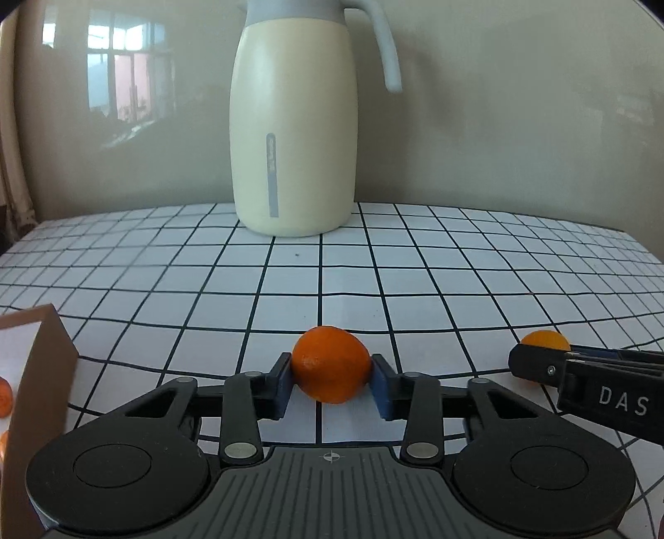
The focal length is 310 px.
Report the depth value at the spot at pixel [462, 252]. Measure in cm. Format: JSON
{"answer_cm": 29.5}
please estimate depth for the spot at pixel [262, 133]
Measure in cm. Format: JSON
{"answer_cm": 24.7}
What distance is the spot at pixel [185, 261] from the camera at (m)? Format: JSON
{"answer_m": 0.269}
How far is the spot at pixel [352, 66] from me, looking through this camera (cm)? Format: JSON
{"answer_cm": 24.6}
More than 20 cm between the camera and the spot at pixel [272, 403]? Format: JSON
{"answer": false}
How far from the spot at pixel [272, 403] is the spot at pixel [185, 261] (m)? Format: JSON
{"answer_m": 0.217}
